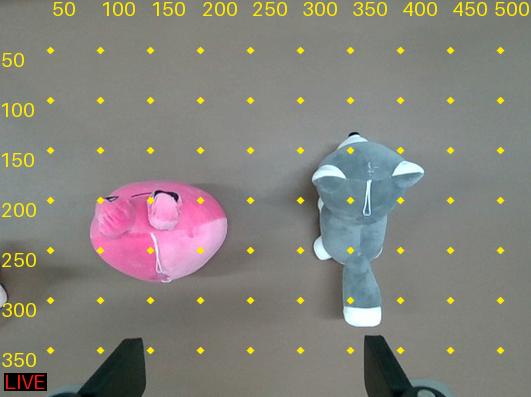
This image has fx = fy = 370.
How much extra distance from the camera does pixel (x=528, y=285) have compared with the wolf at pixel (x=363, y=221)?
11.5 centimetres
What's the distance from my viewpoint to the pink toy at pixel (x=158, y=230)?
45.0 centimetres
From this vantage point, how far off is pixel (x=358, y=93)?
62.0 centimetres
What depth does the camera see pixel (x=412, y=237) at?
61.6 centimetres
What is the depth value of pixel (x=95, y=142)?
63.2 centimetres
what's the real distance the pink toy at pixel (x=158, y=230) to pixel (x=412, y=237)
41.0 centimetres
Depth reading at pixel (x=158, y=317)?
63.0 centimetres
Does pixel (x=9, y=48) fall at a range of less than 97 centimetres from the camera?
Yep
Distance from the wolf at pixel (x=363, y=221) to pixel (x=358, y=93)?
24.1 centimetres
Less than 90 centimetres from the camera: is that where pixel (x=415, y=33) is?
Yep
